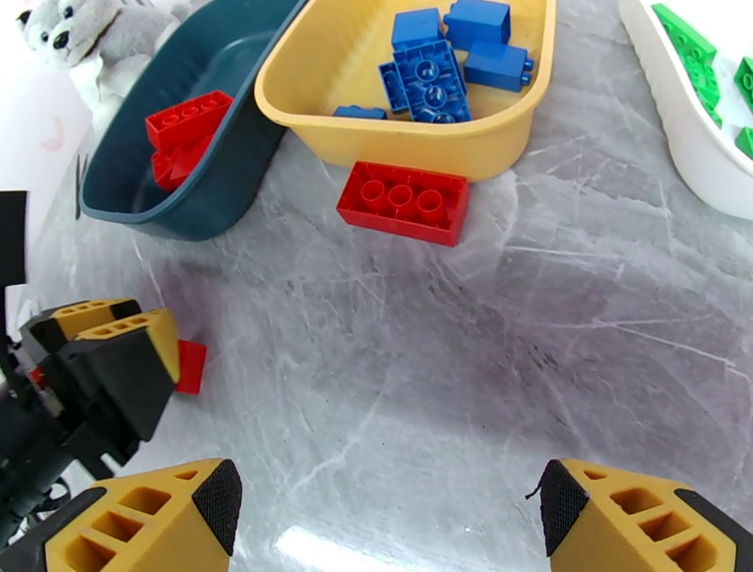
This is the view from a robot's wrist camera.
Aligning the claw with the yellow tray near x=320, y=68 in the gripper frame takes 0.05 metres to the left and 0.11 metres up.
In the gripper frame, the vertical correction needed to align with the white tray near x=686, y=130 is 0.09 metres up.
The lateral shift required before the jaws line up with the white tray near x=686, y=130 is 0.16 metres to the right.
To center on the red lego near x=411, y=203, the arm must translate right.
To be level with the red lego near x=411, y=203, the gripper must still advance 0.14 metres.
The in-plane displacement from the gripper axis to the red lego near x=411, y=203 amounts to 0.01 metres to the right and 0.03 metres up.
